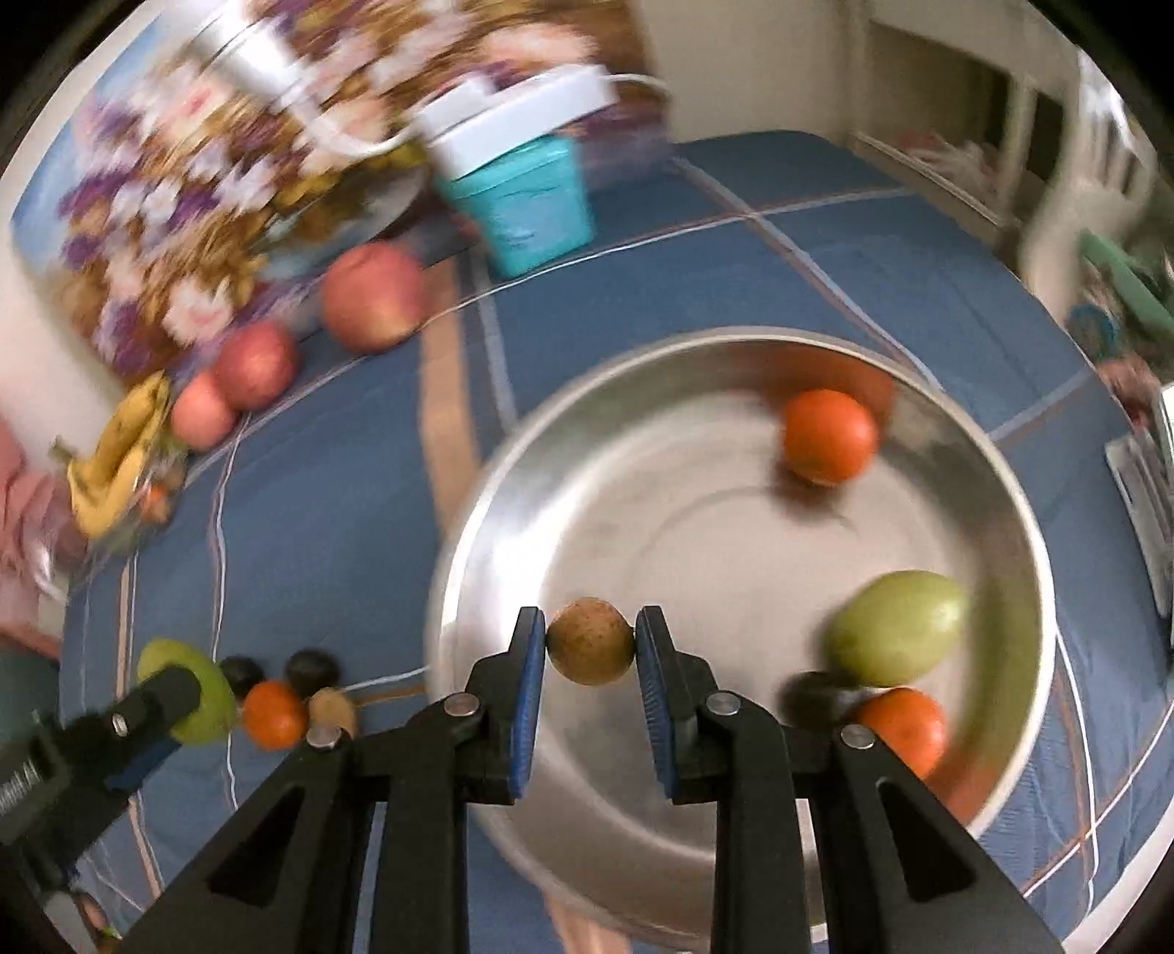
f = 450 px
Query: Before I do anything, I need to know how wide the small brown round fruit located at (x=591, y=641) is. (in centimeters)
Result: 2.3 centimeters
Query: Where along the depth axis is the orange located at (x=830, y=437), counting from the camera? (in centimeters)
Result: 14.1 centimeters
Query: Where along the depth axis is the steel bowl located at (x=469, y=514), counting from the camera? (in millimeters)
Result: 163 millimeters
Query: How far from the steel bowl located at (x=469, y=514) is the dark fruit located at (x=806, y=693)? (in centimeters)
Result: 13.2 centimeters
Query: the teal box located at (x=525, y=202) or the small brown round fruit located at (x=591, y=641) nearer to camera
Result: the small brown round fruit
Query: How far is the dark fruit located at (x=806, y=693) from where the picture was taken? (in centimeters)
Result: 12.1 centimeters
